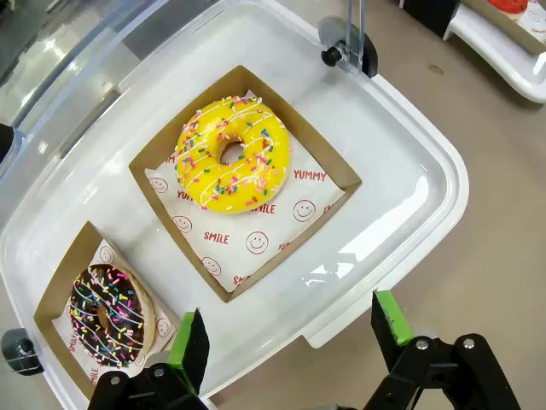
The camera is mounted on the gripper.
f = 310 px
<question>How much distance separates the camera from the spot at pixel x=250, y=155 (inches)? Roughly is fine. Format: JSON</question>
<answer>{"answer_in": 9}</answer>
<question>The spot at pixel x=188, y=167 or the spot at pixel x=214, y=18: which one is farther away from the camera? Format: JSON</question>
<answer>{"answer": "spot at pixel x=214, y=18"}</answer>
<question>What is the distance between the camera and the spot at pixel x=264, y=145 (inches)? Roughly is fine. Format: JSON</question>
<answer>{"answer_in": 9}</answer>
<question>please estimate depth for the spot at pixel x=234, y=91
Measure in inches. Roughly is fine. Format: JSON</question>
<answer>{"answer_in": 10}</answer>
